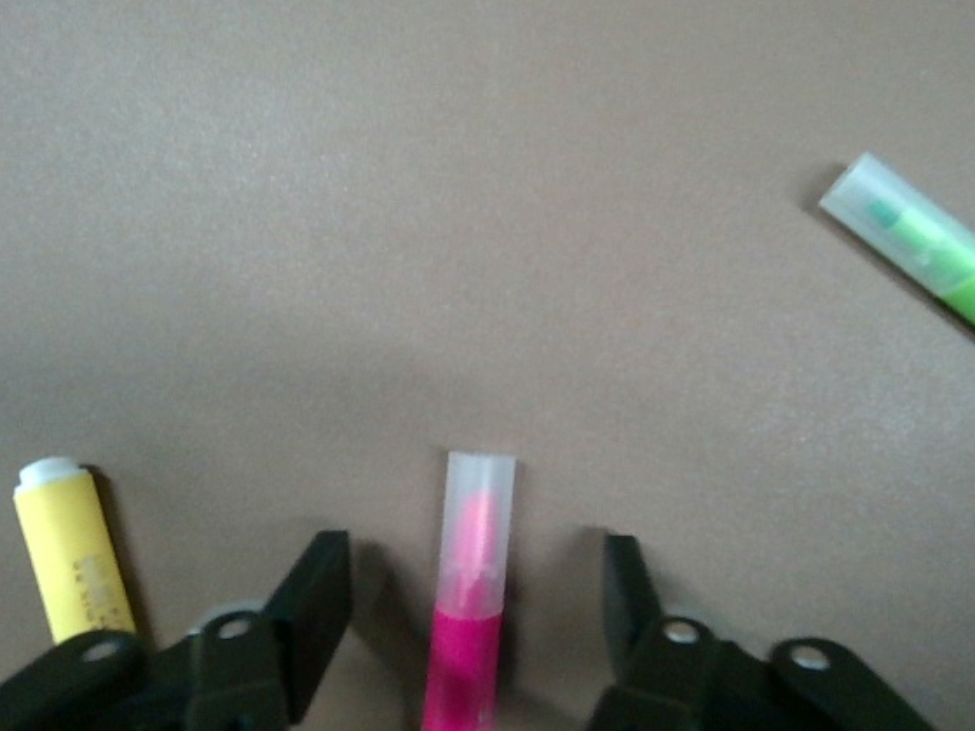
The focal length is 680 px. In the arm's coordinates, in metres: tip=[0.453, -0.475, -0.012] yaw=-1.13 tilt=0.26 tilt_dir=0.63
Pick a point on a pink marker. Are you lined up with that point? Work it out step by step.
Pink marker: at (477, 614)
Where the gripper would land: (475, 596)
Gap right in the picture ≈ 0.003 m
Gap up in the picture ≈ 0.000 m
Picture right, in the arm's axes = (cos(yaw), sin(yaw)) = (cos(-1.13), sin(-1.13)) = (0.427, -0.904)
Picture up, in the arm's axes = (-sin(yaw), cos(yaw)) = (0.904, 0.427)
Move = gap right × picture right + gap up × picture up = 0.003 × (0.427, -0.904) + 0.000 × (0.904, 0.427) = (0.001, -0.003) m
Target = tip + move = (0.453, -0.475) + (0.001, -0.003) = (0.454, -0.478) m
Distance to move = √(0.001² + (-0.003)²) = 0.003 m
Lined up (within 0.02 m)? 0.003 < 0.02, so yes
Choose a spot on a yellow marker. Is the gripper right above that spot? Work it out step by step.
Yellow marker: at (74, 571)
Where the gripper would land: (475, 596)
Gap right in the picture ≈ -0.088 m
Gap up in the picture ≈ 0.010 m
Picture right, in the arm's axes = (cos(yaw), sin(yaw)) = (cos(-1.13), sin(-1.13)) = (0.427, -0.904)
Picture up, in the arm's axes = (-sin(yaw), cos(yaw)) = (0.904, 0.427)
Move = gap right × picture right + gap up × picture up = -0.088 × (0.427, -0.904) + 0.010 × (0.904, 0.427) = (-0.029, 0.084) m
Target = tip + move = (0.453, -0.475) + (-0.029, 0.084) = (0.424, -0.391) m
Distance to move = √((-0.029)² + 0.084²) = 0.089 m
Lined up (within 0.02 m)? 0.089 ≥ 0.02, so no
